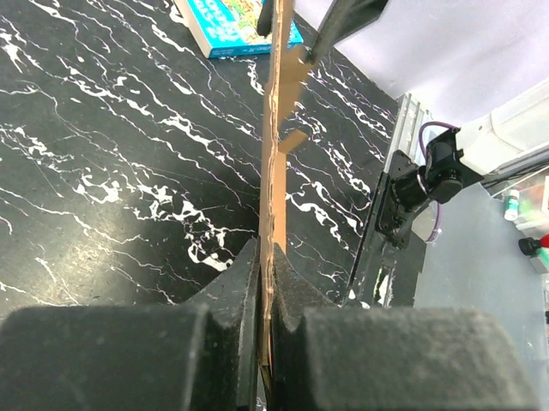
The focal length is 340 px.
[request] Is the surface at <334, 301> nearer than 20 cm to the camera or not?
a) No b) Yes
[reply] a
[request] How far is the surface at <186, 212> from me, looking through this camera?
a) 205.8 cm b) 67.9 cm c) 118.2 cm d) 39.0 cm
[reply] d
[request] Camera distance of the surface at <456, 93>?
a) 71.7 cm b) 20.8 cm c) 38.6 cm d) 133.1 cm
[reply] a
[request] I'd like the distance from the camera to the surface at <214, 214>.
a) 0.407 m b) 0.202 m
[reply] a
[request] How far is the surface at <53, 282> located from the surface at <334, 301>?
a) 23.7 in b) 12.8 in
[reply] b
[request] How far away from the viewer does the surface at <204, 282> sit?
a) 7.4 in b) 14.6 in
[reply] b
